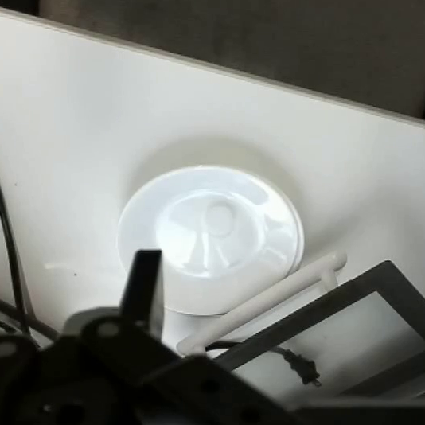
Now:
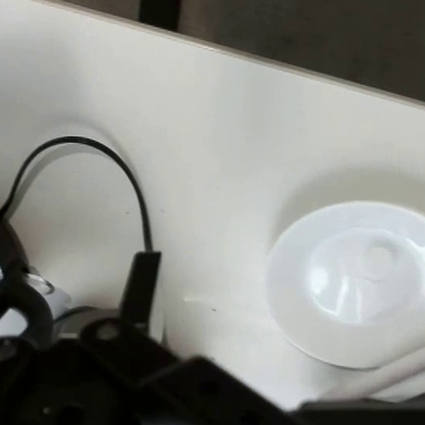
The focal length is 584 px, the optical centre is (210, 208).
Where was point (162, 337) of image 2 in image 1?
[27, 305]
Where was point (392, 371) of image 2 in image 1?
[238, 314]
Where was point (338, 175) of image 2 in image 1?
[177, 143]
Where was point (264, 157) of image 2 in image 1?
[107, 130]
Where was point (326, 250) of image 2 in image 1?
[172, 212]
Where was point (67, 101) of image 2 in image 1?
out of view
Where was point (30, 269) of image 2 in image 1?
out of view
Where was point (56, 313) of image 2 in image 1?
out of view
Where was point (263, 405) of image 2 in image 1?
on the gripper
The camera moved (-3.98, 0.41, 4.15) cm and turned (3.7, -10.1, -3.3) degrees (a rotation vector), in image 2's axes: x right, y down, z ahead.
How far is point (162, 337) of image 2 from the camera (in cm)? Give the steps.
Match in image 1: (27, 305)
Lens distortion: small
With the camera's turn undone = (27, 305) rotated by (-3.7, 10.1, 3.3) degrees = (128, 332)
Shift in x = 128 − 162 = -34 px
Pixels from centre = 128 − 210 = -82 px
Depth = (focal length × move right − pixels from centre × move ahead) / shift = (584 × (-3.98) − (-82) × 4.15) / (-34) = (-2324.32 − (-340.3)) / (-34) = -1984.02 / (-34) = 58.4 cm
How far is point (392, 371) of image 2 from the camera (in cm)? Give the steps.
Match in image 1: (238, 314)
Lens distortion: small
With the camera's turn undone = (238, 314) rotated by (-3.7, 10.1, 3.3) degrees = (337, 361)
Shift in x = 337 − 392 = -55 px
Pixels from centre = 337 − 210 = 127 px
Depth = (focal length × move right − pixels from centre × move ahead) / shift = (584 × (-3.98) − 127 × 4.15) / (-55) = (-2324.32 − 527.05) / (-55) = -2851.37 / (-55) = 51.8 cm
